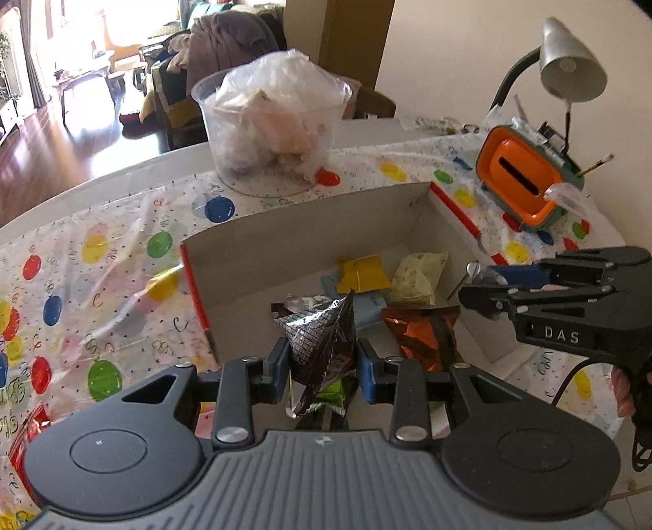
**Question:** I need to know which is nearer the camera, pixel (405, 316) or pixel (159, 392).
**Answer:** Pixel (159, 392)

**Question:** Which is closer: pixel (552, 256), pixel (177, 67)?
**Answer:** Pixel (552, 256)

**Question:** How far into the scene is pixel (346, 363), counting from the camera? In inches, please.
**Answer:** 5.3 inches

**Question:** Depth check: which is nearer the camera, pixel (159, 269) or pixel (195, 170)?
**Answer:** Pixel (159, 269)

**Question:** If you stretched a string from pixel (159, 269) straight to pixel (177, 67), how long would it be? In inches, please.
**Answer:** 63.0 inches

